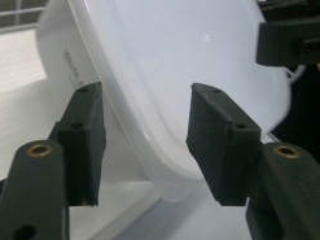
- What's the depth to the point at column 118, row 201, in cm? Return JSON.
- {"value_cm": 35.0}
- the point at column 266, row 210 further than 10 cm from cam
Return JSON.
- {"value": false}
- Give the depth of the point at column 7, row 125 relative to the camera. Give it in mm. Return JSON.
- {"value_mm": 355}
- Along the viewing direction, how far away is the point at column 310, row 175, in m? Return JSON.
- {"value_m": 0.071}
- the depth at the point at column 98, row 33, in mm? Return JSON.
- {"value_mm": 139}
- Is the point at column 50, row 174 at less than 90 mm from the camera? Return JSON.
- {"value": true}
